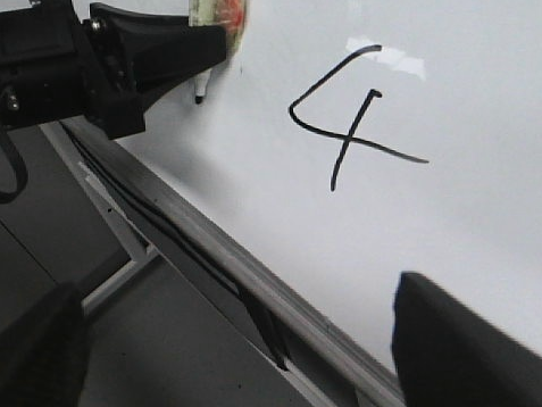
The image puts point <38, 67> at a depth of 10.5 in.
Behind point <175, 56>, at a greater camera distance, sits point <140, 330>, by 41.1 in.
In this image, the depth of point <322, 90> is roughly 12.0 in.
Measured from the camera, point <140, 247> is 52.7 in away.
